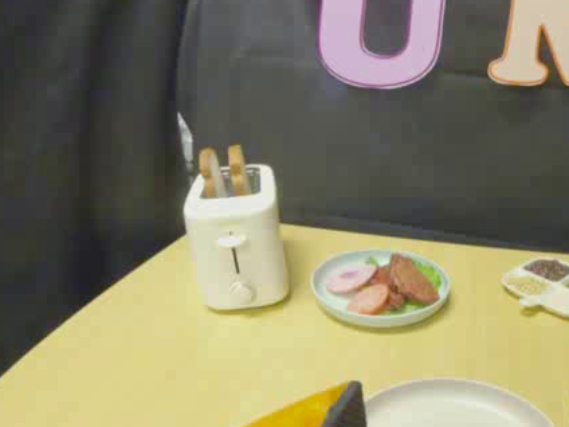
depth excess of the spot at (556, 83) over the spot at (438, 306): 16.0 centimetres
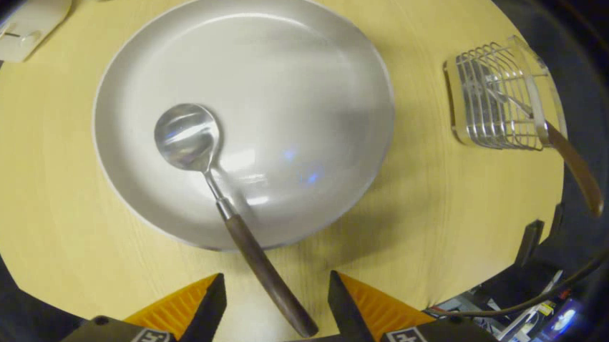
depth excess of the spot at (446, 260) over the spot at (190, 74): 4.0 centimetres
